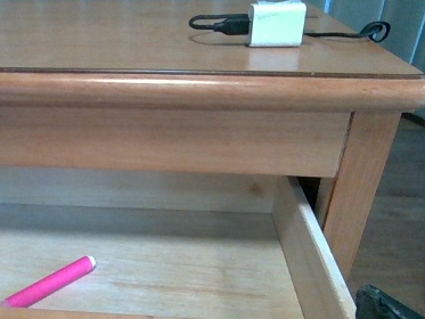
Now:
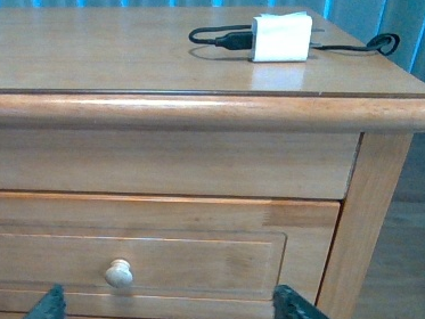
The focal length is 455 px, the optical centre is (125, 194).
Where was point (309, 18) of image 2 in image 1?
[303, 5]
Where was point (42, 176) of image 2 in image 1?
[48, 152]
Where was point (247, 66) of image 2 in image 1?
[245, 50]
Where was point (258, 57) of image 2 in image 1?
[254, 41]
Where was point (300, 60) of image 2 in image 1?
[294, 46]
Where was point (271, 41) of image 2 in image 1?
[267, 26]
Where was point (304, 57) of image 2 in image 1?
[299, 42]
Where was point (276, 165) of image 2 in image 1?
[270, 144]
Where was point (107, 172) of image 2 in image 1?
[110, 149]
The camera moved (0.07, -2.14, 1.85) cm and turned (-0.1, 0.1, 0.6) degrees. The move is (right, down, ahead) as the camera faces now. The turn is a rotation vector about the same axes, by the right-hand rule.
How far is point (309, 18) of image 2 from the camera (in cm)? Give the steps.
Same point in image 1: (303, 5)
Lens distortion: small
Corrected for the turn = (303, 5) rotated by (0.1, -0.1, -0.6) degrees = (300, 2)
Parallax in y = 2 - 18 = -16 px
Pixels from centre = 2 - 194 = -192 px
Depth = (focal length × move down - pixels from centre × move ahead) / parallax = (455 × (-2.14) - (-192) × 1.85) / (-16) = (-973.7 - (-355.2)) / (-16) = -618.5 / (-16) = 38.7 cm
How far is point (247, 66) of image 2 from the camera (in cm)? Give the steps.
Same point in image 1: (245, 50)
Lens distortion: small
Corrected for the turn = (245, 50) rotated by (0.1, -0.1, -0.6) degrees = (243, 48)
Parallax in y = 48 - 66 = -18 px
Pixels from centre = 48 - 194 = -146 px
Depth = (focal length × move down - pixels from centre × move ahead) / parallax = (455 × (-2.14) - (-146) × 1.85) / (-18) = (-973.7 - (-270.1)) / (-18) = -703.6 / (-18) = 39.1 cm
